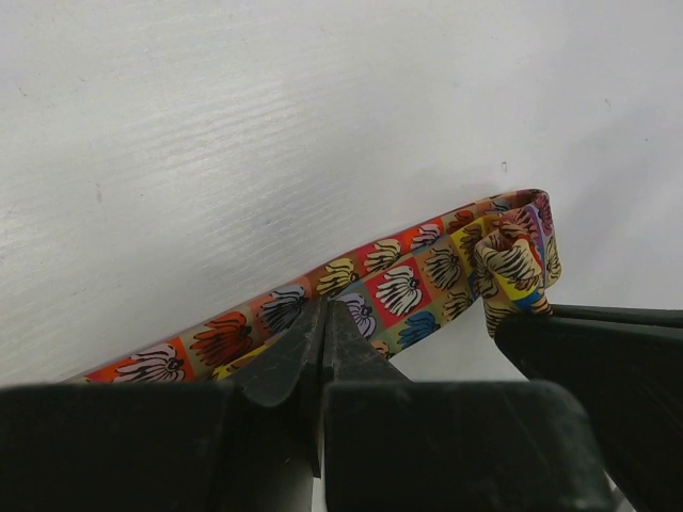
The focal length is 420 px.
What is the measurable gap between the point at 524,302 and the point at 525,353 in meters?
0.02

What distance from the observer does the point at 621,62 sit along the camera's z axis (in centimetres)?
23.1

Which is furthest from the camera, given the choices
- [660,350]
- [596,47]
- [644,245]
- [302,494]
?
[644,245]

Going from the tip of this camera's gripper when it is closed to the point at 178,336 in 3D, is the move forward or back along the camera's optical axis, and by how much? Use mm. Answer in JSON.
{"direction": "back", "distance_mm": 25}

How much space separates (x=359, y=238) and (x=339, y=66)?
6.1cm

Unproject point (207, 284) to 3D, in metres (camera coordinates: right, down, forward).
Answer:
(-0.043, 0.007, 0.132)

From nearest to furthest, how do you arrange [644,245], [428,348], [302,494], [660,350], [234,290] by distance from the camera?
1. [302,494]
2. [660,350]
3. [234,290]
4. [428,348]
5. [644,245]

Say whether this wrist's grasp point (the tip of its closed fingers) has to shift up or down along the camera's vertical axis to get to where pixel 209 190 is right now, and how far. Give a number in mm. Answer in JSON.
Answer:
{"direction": "up", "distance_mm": 38}

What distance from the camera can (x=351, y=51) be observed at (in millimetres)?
148

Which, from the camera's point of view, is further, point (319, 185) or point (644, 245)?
point (644, 245)

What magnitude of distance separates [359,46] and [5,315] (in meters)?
0.14

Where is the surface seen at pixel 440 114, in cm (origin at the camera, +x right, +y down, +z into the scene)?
(3.9, -6.1, 17.1)

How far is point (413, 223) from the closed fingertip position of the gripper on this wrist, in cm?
5.1

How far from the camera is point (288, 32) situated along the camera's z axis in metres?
0.14

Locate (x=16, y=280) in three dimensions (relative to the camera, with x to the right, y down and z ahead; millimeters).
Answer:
(-85, 5, 107)

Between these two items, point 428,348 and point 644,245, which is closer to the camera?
point 428,348

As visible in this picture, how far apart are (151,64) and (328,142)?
0.06 meters

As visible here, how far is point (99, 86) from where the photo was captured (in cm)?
11.2

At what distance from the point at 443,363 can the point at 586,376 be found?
72 millimetres

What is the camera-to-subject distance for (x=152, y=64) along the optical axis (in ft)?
0.39

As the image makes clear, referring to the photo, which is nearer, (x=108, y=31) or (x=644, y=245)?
(x=108, y=31)

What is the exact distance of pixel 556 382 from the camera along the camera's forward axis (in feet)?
0.42

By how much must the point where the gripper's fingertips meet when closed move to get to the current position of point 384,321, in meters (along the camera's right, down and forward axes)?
(0.020, 0.005, 0.003)

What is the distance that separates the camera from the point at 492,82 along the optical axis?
0.18 metres

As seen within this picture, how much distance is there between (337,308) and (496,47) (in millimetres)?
140

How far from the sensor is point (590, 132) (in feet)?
0.73

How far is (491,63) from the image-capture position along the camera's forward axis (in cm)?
18.2
